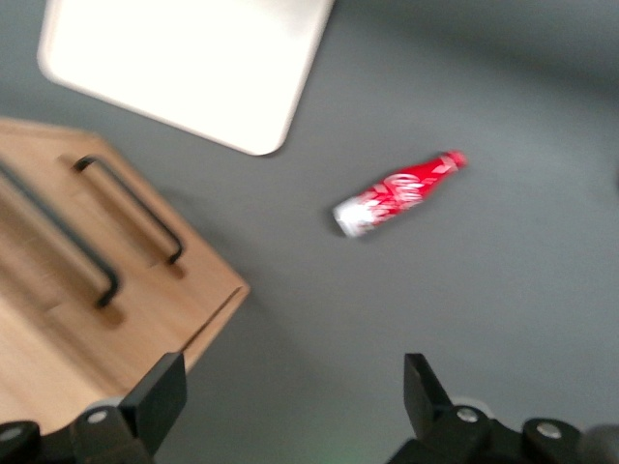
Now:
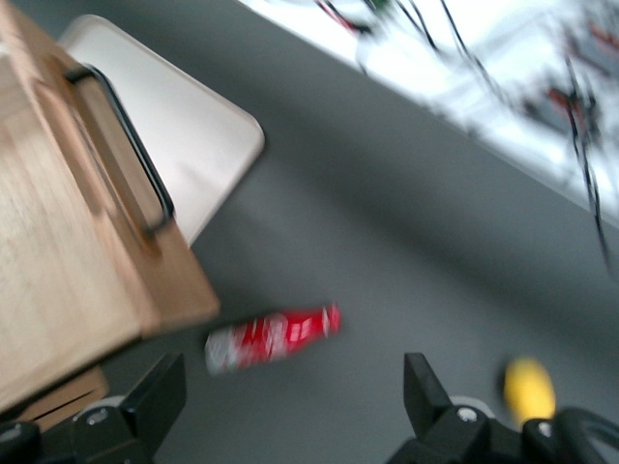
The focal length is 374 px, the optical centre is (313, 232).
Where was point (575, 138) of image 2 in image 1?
out of view
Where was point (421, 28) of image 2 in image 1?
out of view
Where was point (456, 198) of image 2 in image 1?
[569, 17]
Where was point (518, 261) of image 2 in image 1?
out of view
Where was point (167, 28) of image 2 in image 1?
out of view
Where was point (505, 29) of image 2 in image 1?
out of view
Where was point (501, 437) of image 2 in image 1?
on the gripper
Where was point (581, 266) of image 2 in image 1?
out of view
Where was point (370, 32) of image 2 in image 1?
out of view
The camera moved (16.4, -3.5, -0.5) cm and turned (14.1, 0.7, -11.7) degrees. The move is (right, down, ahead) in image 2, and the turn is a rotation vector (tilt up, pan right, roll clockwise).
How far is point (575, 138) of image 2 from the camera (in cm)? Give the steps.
Match in image 1: out of view, so can't triangulate
Depth ≈ 53.9 cm
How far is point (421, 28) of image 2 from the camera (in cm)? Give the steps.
Match in image 1: out of view, so can't triangulate
Depth ≈ 56.6 cm
